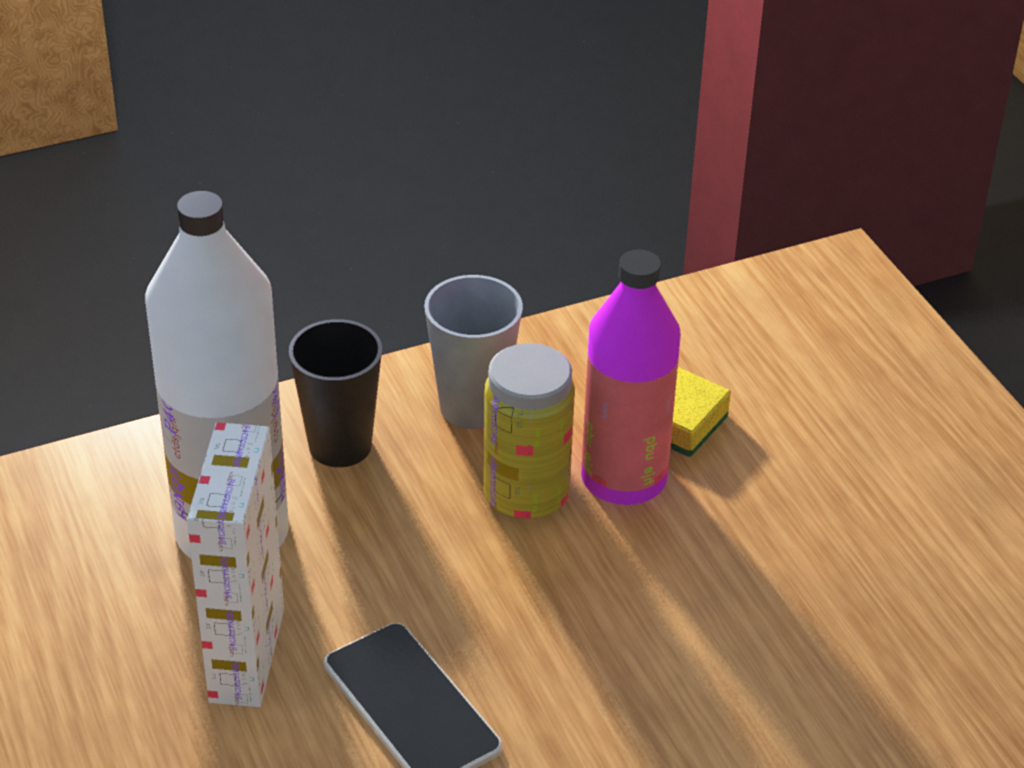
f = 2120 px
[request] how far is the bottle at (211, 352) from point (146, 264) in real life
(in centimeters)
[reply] 195 cm
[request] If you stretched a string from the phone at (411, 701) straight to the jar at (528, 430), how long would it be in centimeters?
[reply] 22 cm
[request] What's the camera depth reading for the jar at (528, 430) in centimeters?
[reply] 158 cm
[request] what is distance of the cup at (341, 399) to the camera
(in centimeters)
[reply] 163 cm
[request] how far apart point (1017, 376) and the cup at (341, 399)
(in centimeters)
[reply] 181 cm
